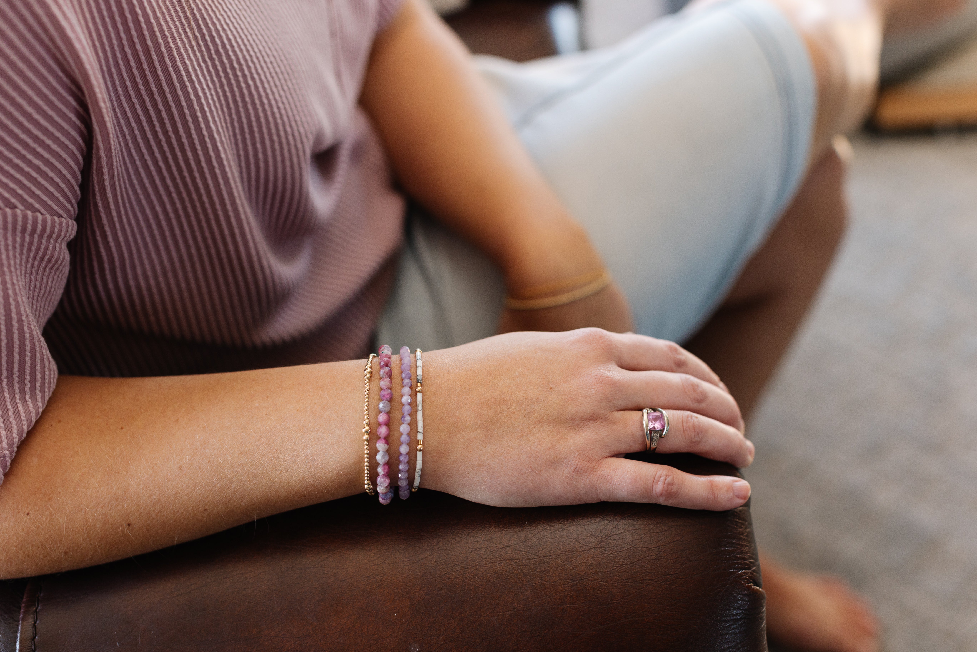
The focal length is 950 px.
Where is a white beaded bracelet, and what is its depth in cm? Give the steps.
Position in the image: (419, 422)
Edge pixels: (415, 491), (419, 349)
Apparent span = sqrt((419 - 415)^2 + (491 - 349)^2) = 142 px
Real span ≈ 6.2 cm
Depth = focal length * real span / apparent span = 950 * 6.2 / 142 = 41.5 cm
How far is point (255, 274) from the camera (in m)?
0.47
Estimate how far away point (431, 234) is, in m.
0.60
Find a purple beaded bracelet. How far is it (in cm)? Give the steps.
Position in the image: (384, 424)
Edge pixels: (382, 502), (384, 344)
Apparent span = sqrt((384 - 382)^2 + (502 - 344)^2) = 158 px
Real span ≈ 6.9 cm
Depth = focal length * real span / apparent span = 950 * 6.9 / 158 = 41.5 cm
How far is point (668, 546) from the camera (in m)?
0.40
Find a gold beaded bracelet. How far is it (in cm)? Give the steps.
Position in the image: (366, 422)
Edge pixels: (366, 492), (369, 354)
Apparent span = sqrt((369 - 366)^2 + (492 - 354)^2) = 138 px
Real span ≈ 6.2 cm
Depth = focal length * real span / apparent span = 950 * 6.2 / 138 = 42.7 cm
